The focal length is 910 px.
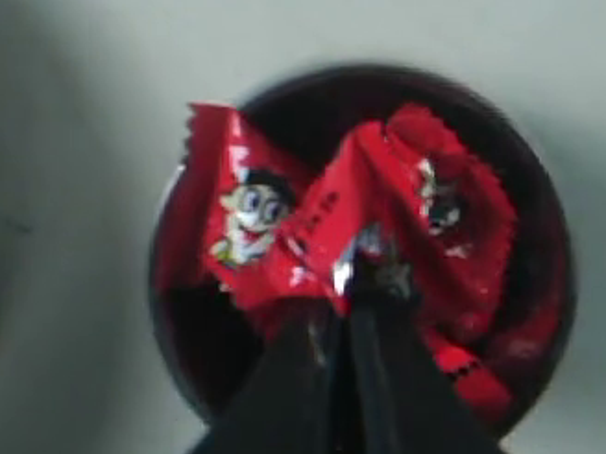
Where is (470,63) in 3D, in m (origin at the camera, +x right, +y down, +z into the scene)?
(0.039, -0.038, 0.209)

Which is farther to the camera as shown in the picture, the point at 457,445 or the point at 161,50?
the point at 161,50

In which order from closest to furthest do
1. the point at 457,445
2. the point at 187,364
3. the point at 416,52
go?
1. the point at 457,445
2. the point at 187,364
3. the point at 416,52

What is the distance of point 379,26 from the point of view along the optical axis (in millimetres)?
210

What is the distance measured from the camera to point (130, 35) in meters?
0.215

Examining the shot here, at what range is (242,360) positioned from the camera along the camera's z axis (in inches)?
5.84

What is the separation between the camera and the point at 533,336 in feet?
0.479

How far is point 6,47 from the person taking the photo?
0.717 ft

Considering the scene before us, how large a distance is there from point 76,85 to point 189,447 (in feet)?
0.296

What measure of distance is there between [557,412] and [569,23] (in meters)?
0.091

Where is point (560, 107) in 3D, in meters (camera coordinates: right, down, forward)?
(0.060, -0.028, 0.209)

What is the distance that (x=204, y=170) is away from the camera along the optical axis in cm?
14.0

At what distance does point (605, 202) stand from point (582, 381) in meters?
0.042

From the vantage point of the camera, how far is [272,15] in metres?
0.212

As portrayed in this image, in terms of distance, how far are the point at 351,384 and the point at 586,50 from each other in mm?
136

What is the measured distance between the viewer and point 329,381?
0.310ft

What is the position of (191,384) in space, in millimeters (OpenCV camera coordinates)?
(-17, 24, 143)

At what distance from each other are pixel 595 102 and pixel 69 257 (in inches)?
5.11

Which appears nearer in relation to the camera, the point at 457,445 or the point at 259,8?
the point at 457,445

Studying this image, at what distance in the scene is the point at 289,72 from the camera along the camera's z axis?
0.700ft

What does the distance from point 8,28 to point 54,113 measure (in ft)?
0.076

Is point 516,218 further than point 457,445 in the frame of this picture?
Yes

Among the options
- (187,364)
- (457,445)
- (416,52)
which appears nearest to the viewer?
(457,445)
